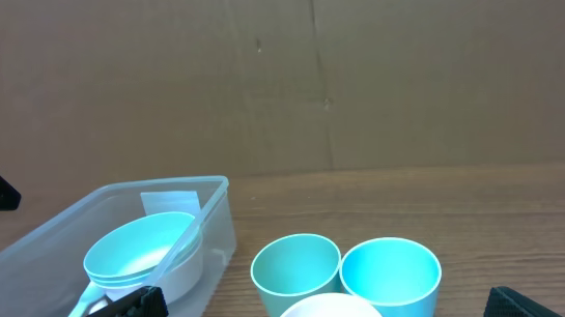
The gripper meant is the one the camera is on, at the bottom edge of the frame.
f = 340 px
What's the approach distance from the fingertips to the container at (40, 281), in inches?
8 inches

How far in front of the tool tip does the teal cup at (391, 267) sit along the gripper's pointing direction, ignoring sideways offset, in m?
0.16 meters

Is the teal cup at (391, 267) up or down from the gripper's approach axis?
Down

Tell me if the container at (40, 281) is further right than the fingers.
Nope

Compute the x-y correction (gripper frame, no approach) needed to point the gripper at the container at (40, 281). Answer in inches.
Left: 12 inches / down: 7 inches

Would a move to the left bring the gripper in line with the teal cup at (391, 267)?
Nope

